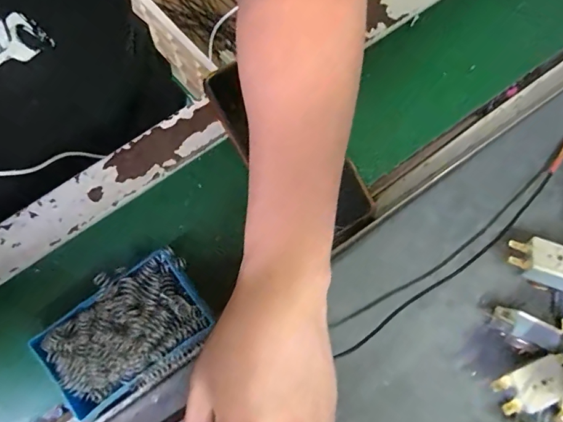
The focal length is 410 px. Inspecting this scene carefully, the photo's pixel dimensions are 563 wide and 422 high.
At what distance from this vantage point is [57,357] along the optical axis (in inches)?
11.25

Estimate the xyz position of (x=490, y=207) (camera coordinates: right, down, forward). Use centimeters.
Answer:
(16.6, -0.3, 33.1)

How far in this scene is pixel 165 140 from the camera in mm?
340

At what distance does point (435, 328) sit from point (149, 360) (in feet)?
0.690

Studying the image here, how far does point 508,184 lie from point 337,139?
0.577 ft

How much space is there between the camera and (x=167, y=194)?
338mm

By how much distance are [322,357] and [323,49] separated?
179 mm

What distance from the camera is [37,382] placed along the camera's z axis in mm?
318

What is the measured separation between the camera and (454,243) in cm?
32.3

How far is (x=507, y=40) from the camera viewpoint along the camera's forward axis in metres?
0.391

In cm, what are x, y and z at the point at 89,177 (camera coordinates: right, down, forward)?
(-15.3, -2.7, 32.9)

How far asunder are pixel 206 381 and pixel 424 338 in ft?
0.562

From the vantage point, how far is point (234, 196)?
1.148ft

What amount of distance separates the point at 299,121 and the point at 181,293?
0.151 metres

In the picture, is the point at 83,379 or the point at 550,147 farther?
the point at 550,147

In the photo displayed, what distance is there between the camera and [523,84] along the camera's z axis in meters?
0.392

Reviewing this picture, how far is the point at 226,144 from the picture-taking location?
0.350 meters

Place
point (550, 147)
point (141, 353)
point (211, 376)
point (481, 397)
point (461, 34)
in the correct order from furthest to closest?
1. point (461, 34)
2. point (550, 147)
3. point (481, 397)
4. point (141, 353)
5. point (211, 376)

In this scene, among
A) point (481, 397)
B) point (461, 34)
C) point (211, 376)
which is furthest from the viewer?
point (461, 34)

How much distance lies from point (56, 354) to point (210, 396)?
5.21 inches

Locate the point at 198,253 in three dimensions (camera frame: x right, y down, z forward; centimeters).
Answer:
(-6.8, 3.5, 33.7)

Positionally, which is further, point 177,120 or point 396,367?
point 177,120
